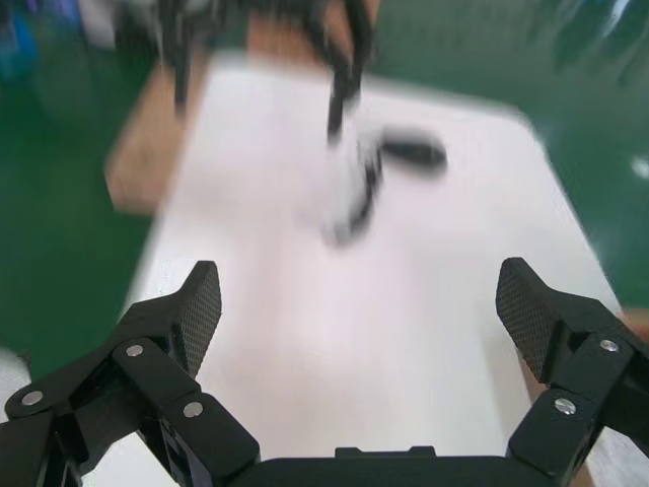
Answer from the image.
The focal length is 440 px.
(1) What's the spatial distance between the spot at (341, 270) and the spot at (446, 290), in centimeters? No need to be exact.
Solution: Approximately 13 cm
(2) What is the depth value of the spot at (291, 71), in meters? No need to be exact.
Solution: Approximately 0.73 m
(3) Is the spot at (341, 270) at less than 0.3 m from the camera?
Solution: No
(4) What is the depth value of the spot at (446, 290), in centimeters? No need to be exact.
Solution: Approximately 53 cm
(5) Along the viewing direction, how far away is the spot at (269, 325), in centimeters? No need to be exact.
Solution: Approximately 44 cm
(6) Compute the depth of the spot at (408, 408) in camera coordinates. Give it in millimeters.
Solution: Approximately 420 mm
